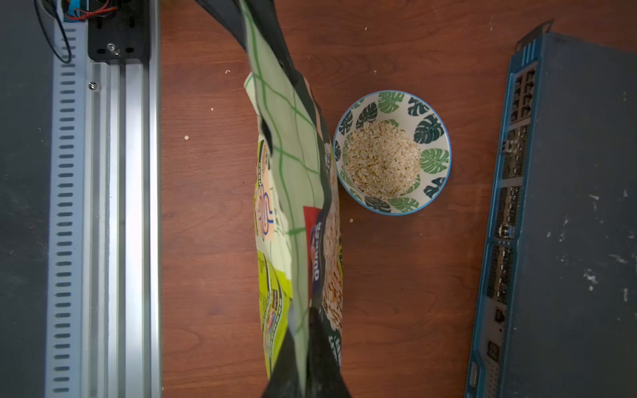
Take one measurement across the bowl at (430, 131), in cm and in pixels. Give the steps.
Real size ≈ 12.7 cm
Edge pixels: (380, 91), (404, 214)
Apparent size = sqrt((404 - 380)^2 + (214 - 91)^2) = 125 px
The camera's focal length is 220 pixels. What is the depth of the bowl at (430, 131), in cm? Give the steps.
Distance = focal length * real size / apparent size = 220 * 12.7 / 125 = 22.4 cm
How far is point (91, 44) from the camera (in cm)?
27.9
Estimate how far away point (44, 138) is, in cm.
27.9
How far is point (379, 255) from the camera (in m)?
0.28
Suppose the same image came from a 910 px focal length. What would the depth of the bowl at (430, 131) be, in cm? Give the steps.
Distance = focal length * real size / apparent size = 910 * 12.7 / 125 = 92.5 cm
